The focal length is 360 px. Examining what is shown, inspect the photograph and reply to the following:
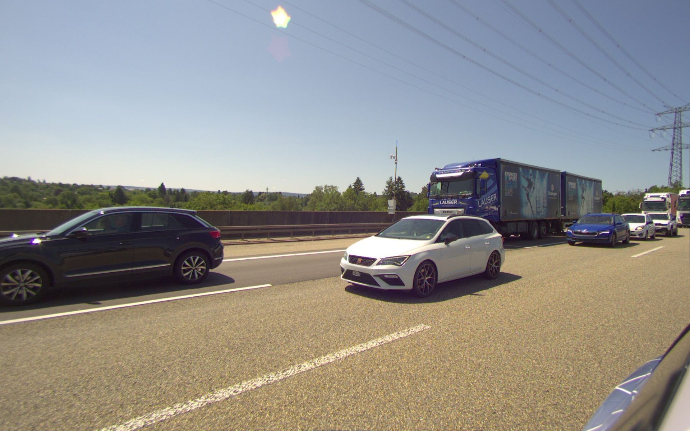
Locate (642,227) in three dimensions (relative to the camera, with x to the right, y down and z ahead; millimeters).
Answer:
(16615, 836, 19602)

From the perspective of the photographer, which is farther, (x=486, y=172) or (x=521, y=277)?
(x=486, y=172)

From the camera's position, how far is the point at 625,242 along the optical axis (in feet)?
56.3

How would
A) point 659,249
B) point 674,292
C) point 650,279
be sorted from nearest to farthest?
1. point 674,292
2. point 650,279
3. point 659,249

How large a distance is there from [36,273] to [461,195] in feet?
47.1

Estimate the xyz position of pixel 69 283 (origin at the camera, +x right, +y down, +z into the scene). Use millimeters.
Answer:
(-4513, 1154, 5936)

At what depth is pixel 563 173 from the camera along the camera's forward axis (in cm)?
2271

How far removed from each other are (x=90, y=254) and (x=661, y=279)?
1154cm

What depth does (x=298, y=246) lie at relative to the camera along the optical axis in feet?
49.0

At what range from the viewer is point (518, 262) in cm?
1045

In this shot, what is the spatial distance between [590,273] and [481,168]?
7.73 meters

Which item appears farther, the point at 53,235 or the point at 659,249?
the point at 659,249

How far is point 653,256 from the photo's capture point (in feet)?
38.8

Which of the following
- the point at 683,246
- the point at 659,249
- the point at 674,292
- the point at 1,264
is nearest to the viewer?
the point at 1,264

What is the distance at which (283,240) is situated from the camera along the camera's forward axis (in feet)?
54.9

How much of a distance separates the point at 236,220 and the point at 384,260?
1238 centimetres

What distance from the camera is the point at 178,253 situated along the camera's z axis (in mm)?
7221

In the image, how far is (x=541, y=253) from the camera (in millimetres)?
12641

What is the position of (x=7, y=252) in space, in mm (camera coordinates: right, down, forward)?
(-5090, 605, 5449)

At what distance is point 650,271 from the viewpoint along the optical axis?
8987mm

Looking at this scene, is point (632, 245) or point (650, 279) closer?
point (650, 279)

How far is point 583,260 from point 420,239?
7.33m

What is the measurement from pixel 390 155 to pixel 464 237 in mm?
16960
